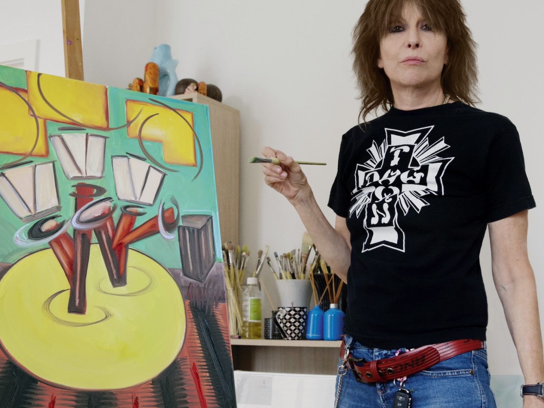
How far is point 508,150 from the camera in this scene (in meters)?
1.20

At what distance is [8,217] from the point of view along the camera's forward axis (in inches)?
51.4

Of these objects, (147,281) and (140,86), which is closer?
(147,281)

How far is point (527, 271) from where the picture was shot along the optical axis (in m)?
1.16

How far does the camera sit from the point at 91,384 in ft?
4.14

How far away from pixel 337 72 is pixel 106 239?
4.43ft

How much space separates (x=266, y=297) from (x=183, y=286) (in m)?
1.09

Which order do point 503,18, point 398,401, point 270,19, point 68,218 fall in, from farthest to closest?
point 270,19, point 503,18, point 68,218, point 398,401

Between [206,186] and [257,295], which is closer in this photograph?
[206,186]

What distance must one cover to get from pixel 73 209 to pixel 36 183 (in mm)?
88

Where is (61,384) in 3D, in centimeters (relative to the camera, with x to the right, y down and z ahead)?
(-39, 33, 123)

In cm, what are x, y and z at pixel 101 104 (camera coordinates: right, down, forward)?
(-37, -22, 150)

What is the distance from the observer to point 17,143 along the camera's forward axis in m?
1.37

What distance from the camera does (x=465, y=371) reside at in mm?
1094

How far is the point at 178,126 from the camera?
1.58m

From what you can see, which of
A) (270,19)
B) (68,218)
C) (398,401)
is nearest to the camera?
(398,401)

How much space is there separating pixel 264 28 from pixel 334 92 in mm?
410

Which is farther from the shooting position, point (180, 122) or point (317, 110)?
point (317, 110)

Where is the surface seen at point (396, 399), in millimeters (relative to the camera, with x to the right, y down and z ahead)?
(207, 324, 1113)

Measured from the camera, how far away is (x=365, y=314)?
119 centimetres

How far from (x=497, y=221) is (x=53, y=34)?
6.43ft

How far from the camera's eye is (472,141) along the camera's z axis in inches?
47.4

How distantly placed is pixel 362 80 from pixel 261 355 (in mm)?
1272
